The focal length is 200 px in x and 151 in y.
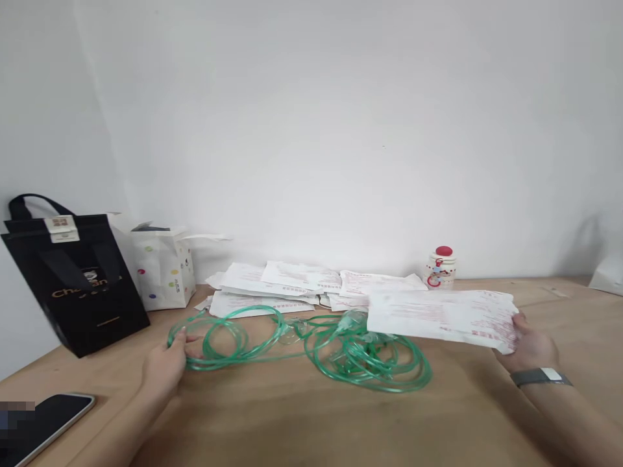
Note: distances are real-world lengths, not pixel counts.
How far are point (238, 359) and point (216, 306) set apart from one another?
177 millimetres

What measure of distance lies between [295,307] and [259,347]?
0.471 feet

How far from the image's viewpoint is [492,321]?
311 mm

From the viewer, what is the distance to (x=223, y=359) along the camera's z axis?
1.155ft

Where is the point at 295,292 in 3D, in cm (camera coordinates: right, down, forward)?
(-3.8, 18.7, 49.0)

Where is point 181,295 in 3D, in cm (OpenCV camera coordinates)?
(-32.4, 20.5, 51.3)

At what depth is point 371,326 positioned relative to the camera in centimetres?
32.6

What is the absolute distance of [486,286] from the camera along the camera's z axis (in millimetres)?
639

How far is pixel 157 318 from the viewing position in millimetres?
482

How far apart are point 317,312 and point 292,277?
0.419ft

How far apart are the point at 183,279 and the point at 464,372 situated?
61.6 cm

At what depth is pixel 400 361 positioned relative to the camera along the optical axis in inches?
13.71

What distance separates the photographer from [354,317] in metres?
0.38

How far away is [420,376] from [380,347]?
0.08m

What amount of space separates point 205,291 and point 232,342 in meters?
0.28

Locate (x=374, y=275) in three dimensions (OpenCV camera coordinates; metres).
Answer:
(0.199, 0.179, 0.647)

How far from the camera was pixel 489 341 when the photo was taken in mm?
280

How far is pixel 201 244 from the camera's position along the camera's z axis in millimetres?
657
